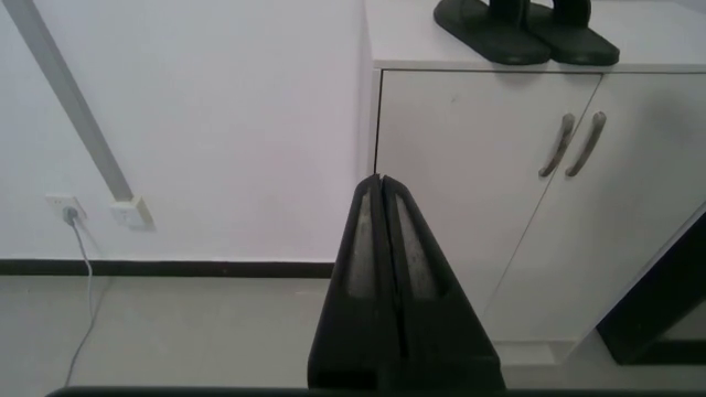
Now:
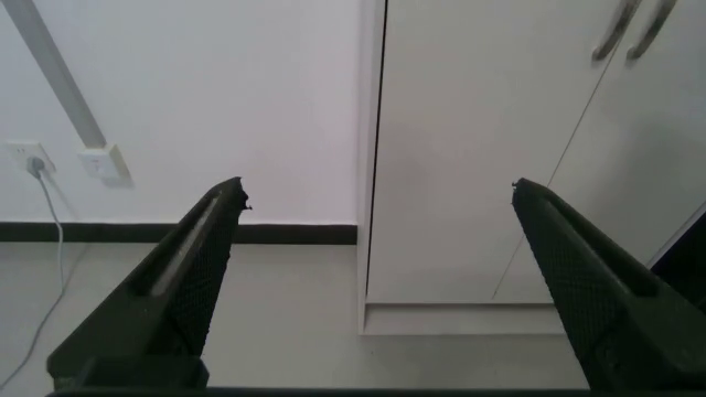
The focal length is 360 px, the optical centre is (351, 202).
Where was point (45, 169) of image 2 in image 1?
[78, 217]
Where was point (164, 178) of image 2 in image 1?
[184, 224]
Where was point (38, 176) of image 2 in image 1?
[72, 224]
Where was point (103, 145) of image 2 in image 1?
[130, 197]
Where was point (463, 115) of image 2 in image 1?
[439, 212]
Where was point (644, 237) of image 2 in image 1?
[594, 290]
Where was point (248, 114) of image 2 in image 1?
[260, 174]
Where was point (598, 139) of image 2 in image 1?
[549, 225]
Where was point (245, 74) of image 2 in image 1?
[257, 144]
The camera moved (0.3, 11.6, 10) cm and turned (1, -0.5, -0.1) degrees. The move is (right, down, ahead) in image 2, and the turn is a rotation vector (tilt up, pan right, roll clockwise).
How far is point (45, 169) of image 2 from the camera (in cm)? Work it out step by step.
Match in image 1: (78, 217)
Lens distortion: small
With the camera's turn undone = (78, 217) rotated by (-1, 0.5, 0.1) degrees = (83, 223)
Shift in y = 223 - 169 = 54 px
Pixels from centre = 223 - 202 = 21 px
Depth = (focal length * move down - pixels from centre * move ahead) / shift = (360 * 11.6 - 21 * 10) / 54 = (4176 - 210) / 54 = 3966 / 54 = 73.4 cm
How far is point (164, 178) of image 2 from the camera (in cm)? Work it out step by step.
Match in image 1: (184, 224)
Lens distortion: small
With the camera's turn undone = (184, 224) rotated by (-1, 0.5, 0.1) degrees = (188, 230)
Shift in y = 230 - 178 = 52 px
Pixels from centre = 230 - 202 = 28 px
Depth = (focal length * move down - pixels from centre * move ahead) / shift = (360 * 11.6 - 28 * 10) / 52 = (4176 - 280) / 52 = 3896 / 52 = 74.9 cm
